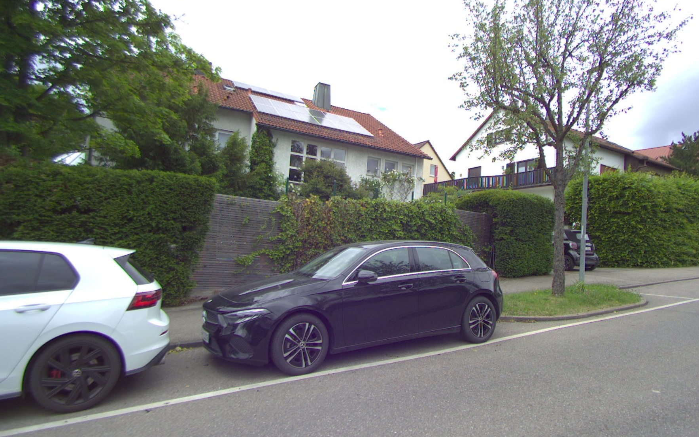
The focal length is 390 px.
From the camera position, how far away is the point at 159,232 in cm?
741

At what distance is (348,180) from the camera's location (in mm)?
16073

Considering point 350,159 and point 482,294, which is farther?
point 350,159

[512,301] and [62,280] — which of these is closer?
[62,280]

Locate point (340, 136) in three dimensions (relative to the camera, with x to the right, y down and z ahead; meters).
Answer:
(-0.40, -3.68, 18.15)

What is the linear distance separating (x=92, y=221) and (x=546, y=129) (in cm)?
961

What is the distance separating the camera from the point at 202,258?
8.46m

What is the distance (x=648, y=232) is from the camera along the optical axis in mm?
16757

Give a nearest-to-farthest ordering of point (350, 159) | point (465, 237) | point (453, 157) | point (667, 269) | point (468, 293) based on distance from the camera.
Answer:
point (468, 293) < point (465, 237) < point (667, 269) < point (350, 159) < point (453, 157)

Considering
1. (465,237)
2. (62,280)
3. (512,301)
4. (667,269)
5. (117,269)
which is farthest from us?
(667,269)

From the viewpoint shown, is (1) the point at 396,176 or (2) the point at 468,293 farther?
(1) the point at 396,176

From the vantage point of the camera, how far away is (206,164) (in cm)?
1412

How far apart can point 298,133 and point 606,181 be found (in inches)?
568

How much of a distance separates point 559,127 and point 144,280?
29.3 feet

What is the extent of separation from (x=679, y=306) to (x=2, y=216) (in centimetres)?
1268

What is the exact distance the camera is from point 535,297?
26.6 feet

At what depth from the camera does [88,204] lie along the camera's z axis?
6851 millimetres

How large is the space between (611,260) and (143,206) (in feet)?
62.3

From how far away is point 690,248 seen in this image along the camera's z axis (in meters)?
17.9

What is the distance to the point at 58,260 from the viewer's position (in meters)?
3.45

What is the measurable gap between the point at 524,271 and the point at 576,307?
554 cm

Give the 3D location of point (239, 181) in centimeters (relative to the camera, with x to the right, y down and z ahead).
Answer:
(-434, -140, 1552)

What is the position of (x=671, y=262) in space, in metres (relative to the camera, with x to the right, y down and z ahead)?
(14.14, 1.84, 16.76)
